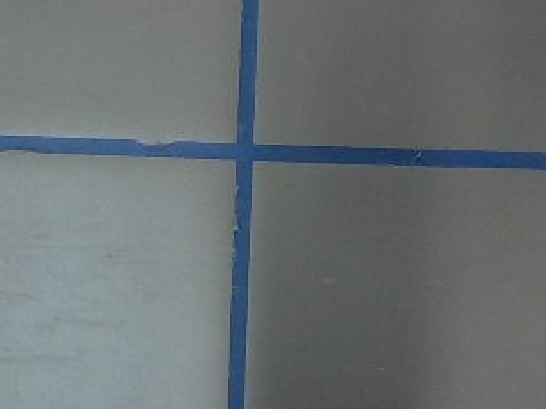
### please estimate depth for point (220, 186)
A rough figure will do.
49cm, roughly.

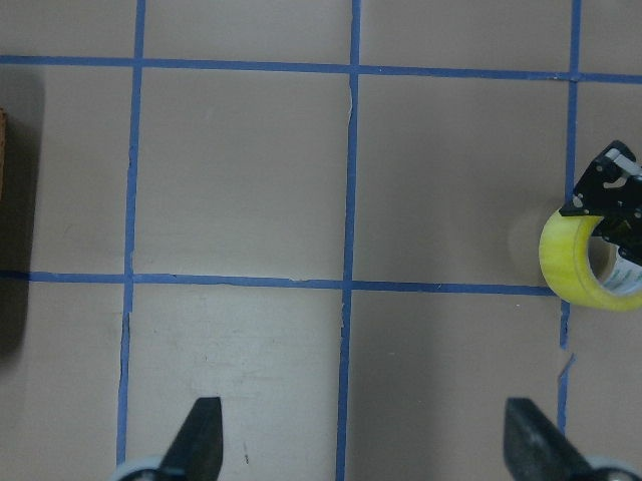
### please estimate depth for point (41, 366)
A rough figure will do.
51cm, roughly.

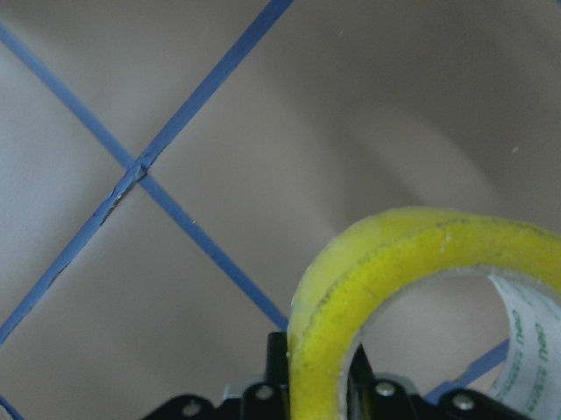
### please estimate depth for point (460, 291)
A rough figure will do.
24cm, roughly.

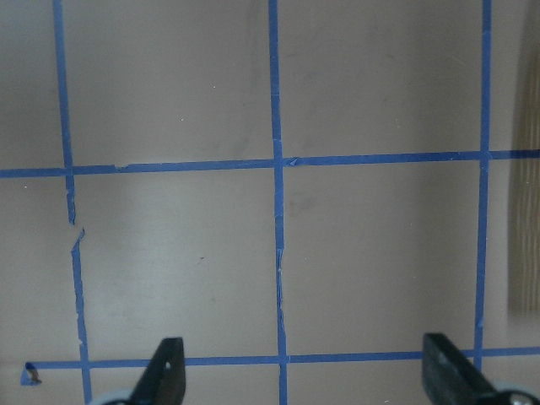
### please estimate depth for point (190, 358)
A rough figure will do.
48cm, roughly.

